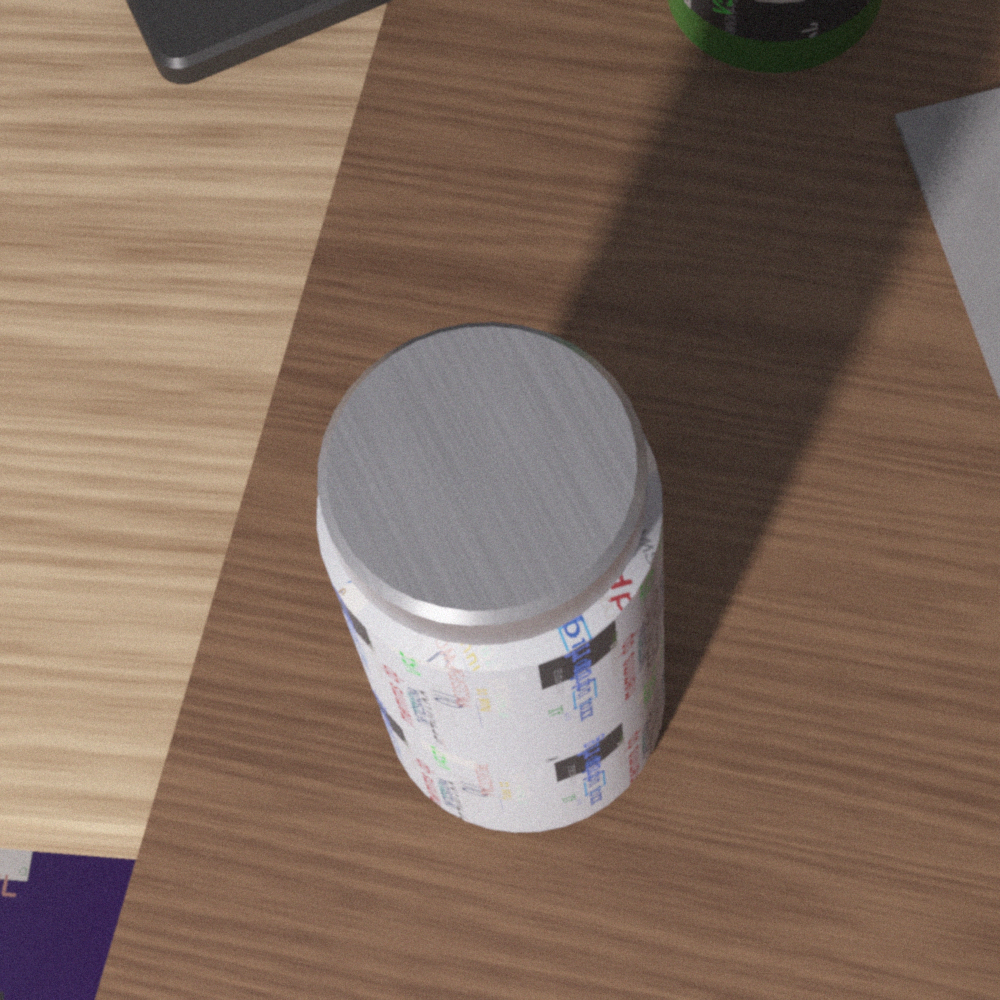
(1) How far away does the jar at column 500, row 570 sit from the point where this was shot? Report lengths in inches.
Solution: 16.5 inches
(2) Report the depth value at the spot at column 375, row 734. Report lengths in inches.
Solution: 22.1 inches
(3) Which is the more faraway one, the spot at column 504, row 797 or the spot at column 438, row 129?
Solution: the spot at column 438, row 129
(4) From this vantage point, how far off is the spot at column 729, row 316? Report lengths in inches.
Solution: 23.6 inches
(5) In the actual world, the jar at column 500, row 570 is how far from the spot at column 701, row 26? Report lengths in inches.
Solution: 9.9 inches
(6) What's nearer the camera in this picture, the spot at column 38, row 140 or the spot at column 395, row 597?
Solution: the spot at column 395, row 597
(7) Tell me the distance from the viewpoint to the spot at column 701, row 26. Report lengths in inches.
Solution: 24.5 inches
